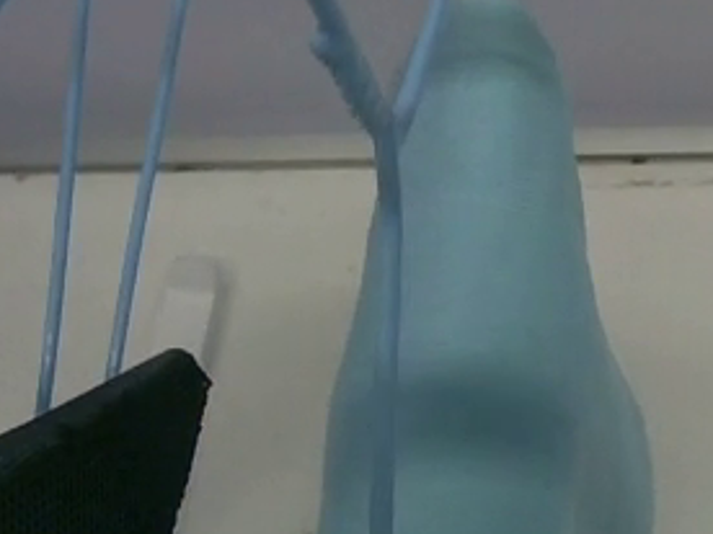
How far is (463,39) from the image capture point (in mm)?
300

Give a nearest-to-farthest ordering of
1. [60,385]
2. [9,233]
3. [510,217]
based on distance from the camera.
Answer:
[510,217] < [60,385] < [9,233]

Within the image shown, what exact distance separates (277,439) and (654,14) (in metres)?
0.324

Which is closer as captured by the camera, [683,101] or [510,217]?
[510,217]

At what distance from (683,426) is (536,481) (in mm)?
315

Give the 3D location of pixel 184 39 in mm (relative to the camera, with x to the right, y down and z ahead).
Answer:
(-100, -136, 629)

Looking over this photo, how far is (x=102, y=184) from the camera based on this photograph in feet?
2.263

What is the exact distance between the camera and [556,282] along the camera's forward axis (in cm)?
27.9

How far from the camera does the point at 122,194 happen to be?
0.684 metres

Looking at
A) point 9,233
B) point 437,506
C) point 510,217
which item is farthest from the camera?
point 9,233

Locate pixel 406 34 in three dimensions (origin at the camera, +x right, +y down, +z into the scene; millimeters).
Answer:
(31, -138, 603)

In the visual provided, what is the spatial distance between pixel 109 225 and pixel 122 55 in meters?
0.107

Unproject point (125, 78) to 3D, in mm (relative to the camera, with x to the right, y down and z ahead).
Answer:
(-142, -119, 670)

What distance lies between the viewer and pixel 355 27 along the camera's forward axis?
599 millimetres

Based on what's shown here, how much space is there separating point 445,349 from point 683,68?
405 millimetres

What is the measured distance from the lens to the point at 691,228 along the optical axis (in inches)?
23.64

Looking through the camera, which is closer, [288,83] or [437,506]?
[437,506]

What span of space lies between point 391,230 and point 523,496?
8.0cm

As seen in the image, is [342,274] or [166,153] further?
[166,153]

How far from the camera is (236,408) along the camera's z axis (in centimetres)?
59.8

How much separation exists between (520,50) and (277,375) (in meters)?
0.344

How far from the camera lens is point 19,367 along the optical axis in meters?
0.638

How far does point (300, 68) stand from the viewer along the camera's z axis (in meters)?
0.642
